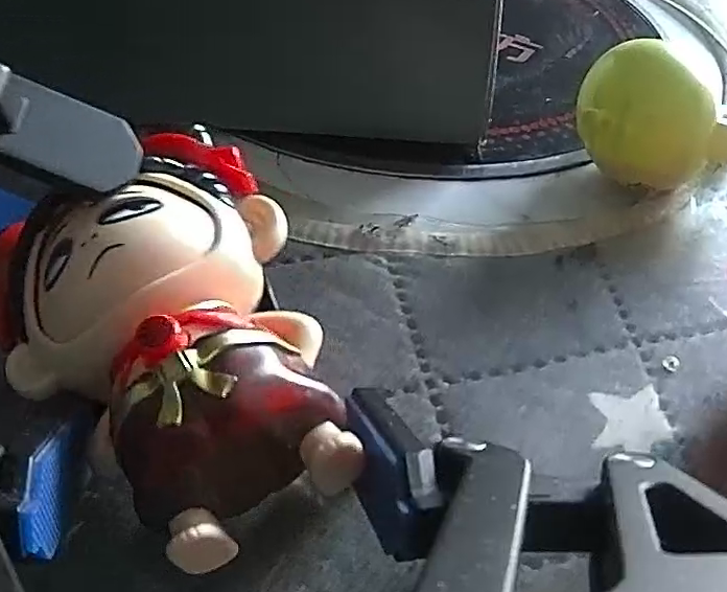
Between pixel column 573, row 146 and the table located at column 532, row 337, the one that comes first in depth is the table located at column 532, row 337.
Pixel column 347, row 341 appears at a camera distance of 20 centimetres.
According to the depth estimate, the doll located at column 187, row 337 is 13 centimetres from the camera.
